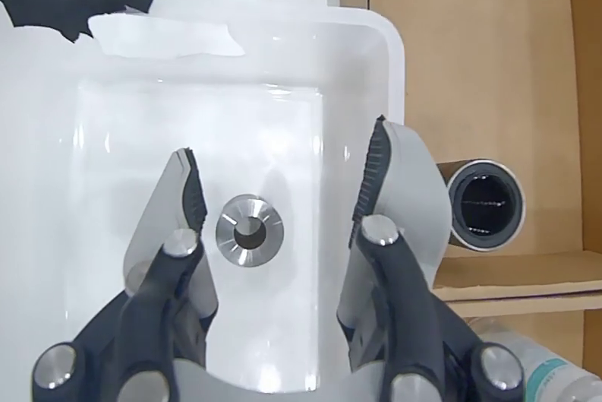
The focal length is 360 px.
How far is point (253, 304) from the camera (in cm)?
24.9
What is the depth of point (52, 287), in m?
0.23
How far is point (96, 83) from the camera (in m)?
0.24
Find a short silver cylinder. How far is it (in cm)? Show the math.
Location: (249, 232)
Edge pixels: (234, 263), (265, 200)
Size in the image = sqrt((265 - 234)**2 + (263 - 200)**2) = 70 px
True size ~ 3.8 cm
Distance = focal length * true size / size in the image = 360 * 3.8 / 70 = 19.5 cm
